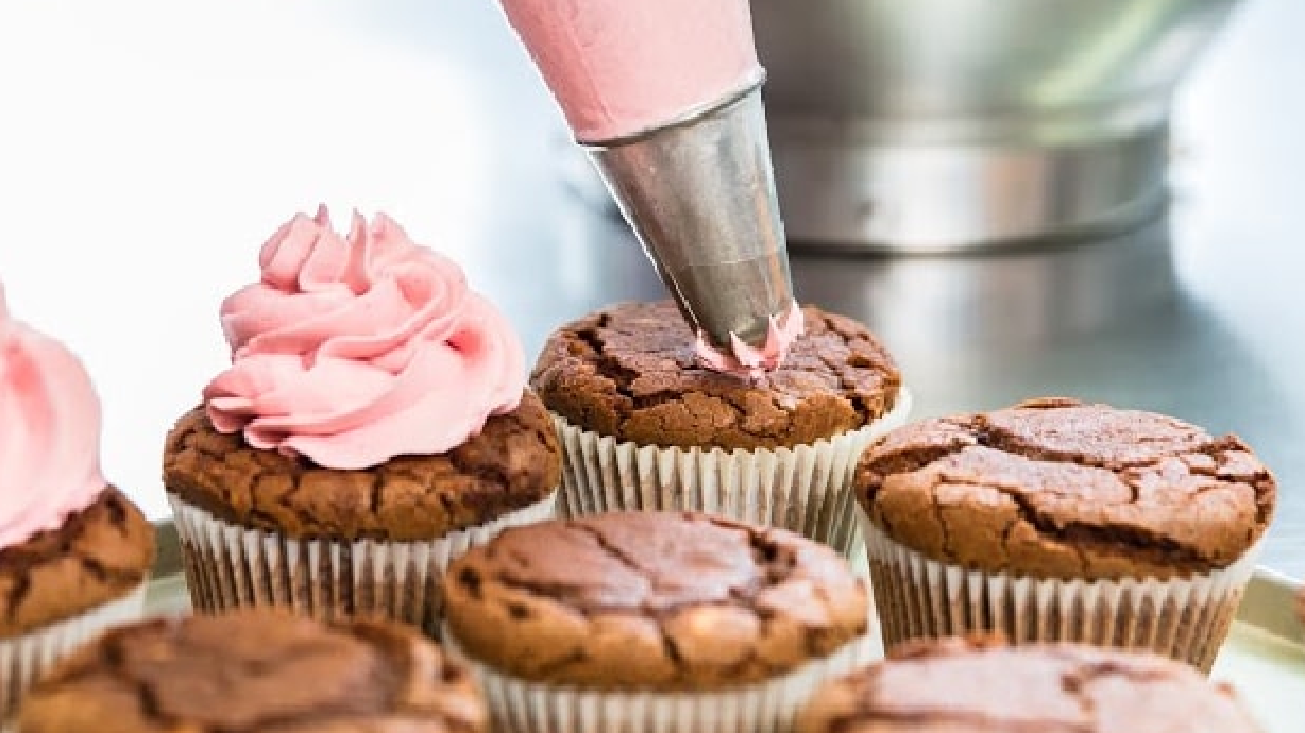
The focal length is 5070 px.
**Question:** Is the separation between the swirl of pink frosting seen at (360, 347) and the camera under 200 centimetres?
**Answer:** Yes

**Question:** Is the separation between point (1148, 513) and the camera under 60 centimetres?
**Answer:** No

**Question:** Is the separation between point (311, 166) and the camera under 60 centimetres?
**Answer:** No

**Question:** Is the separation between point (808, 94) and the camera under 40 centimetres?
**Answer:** No

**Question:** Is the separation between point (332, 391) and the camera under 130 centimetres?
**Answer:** Yes

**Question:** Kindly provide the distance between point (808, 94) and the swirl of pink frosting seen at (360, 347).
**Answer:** 21.3 centimetres

